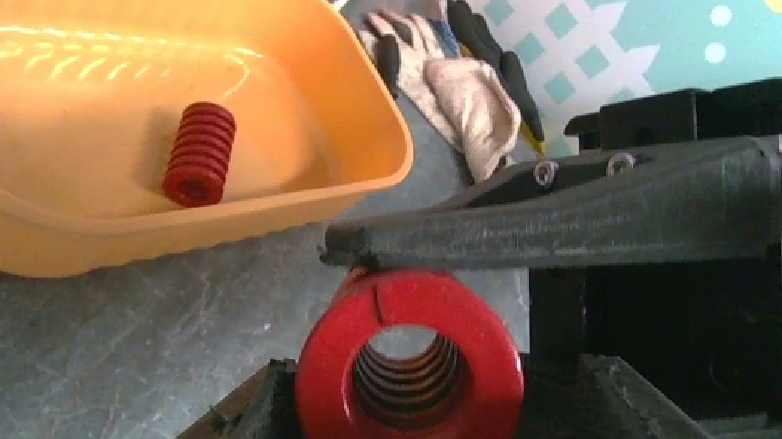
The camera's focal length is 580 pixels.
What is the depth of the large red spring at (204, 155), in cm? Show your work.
Real span: about 2.7 cm
Edge pixels: (174, 149), (229, 161)
Apparent span = sqrt((229 - 174)^2 + (161 - 149)^2) = 56 px
Distance from the camera = focal length * real span / apparent span = 580 * 2.7 / 56 = 28.0 cm
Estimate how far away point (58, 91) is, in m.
0.289
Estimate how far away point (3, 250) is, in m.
0.215
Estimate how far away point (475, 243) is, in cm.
9.7
